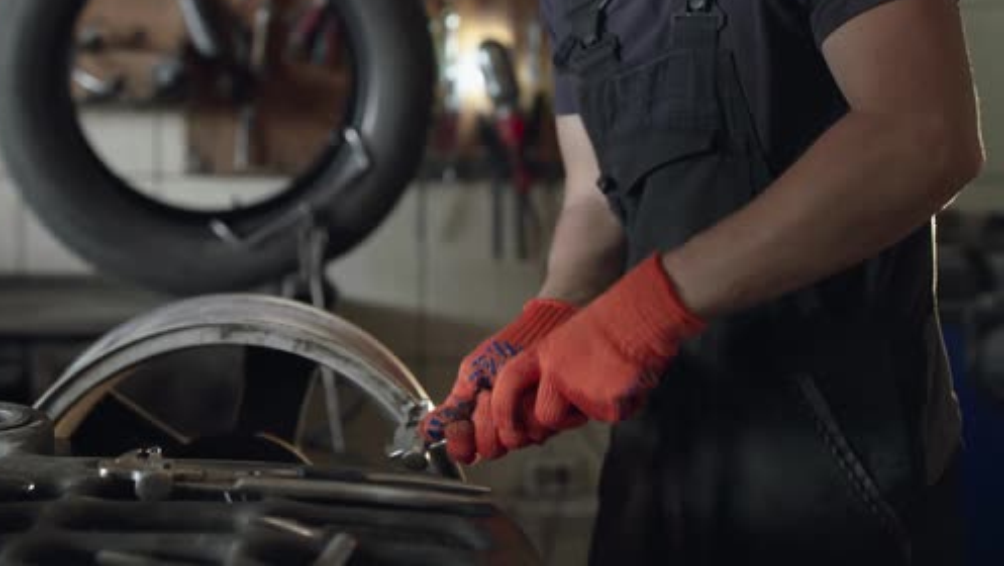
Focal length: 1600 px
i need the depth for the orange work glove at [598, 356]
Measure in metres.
1.161 metres
